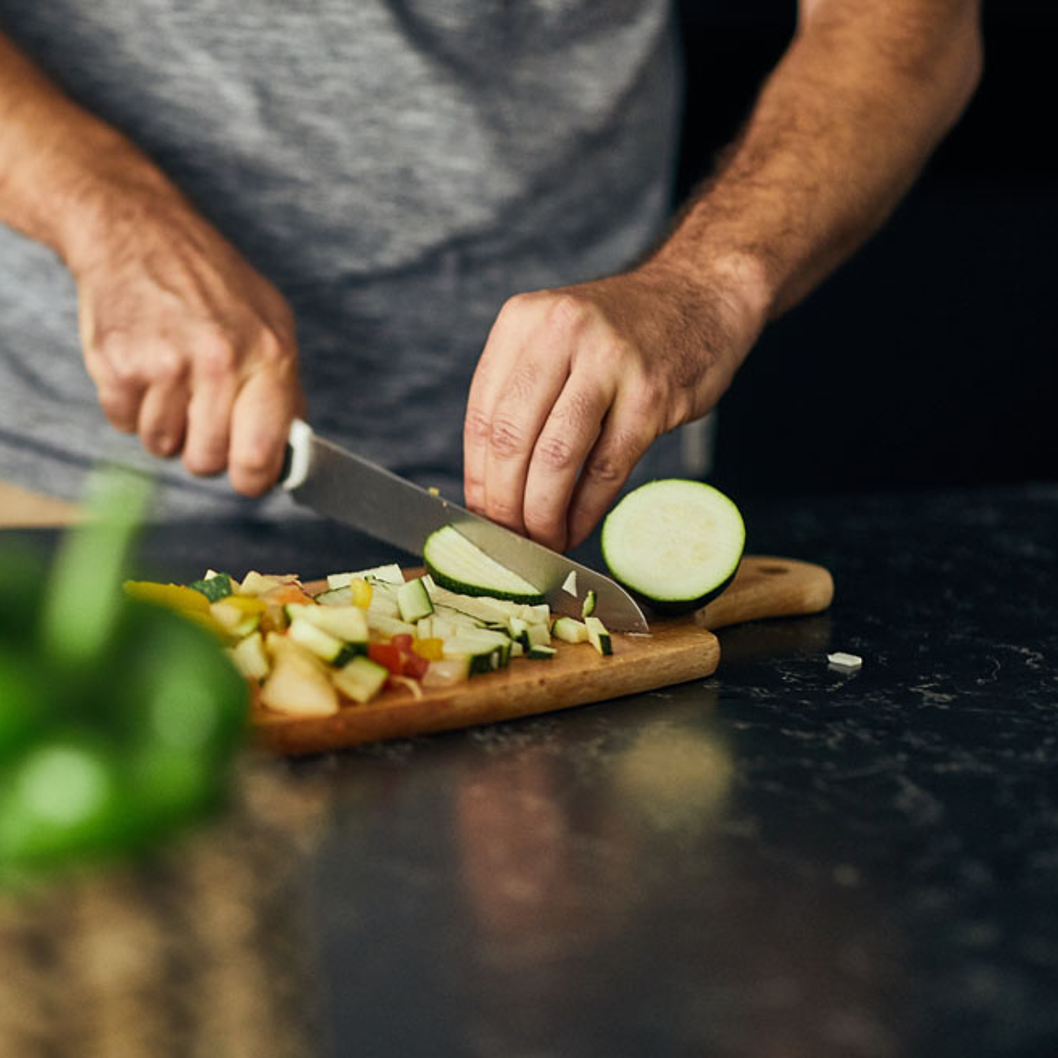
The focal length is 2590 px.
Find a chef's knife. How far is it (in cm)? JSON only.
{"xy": [426, 515], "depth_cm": 109.1}
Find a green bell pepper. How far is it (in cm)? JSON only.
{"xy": [31, 718], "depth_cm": 54.5}
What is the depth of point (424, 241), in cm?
136.4
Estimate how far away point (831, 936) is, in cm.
72.6
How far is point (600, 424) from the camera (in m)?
1.16
